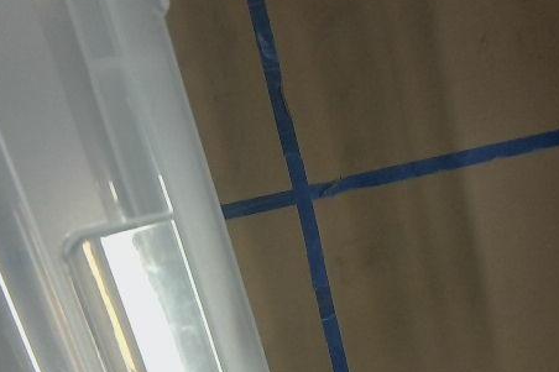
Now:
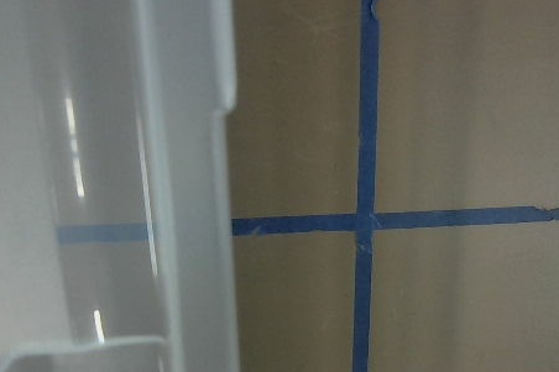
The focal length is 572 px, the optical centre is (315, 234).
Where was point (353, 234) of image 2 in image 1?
out of view
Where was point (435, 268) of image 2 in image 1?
out of view
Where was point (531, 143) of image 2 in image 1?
out of view
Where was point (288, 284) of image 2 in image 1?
out of view
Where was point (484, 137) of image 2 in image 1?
out of view
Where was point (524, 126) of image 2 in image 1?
out of view
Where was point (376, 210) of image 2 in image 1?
out of view
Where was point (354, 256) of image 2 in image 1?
out of view
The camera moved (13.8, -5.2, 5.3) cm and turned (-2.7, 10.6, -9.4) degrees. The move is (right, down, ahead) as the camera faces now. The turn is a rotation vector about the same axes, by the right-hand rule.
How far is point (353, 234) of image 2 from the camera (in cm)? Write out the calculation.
In image 1: out of view, so can't triangulate
Depth ≈ 32.7 cm
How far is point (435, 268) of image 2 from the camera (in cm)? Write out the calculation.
In image 1: out of view, so can't triangulate
Depth ≈ 34.2 cm
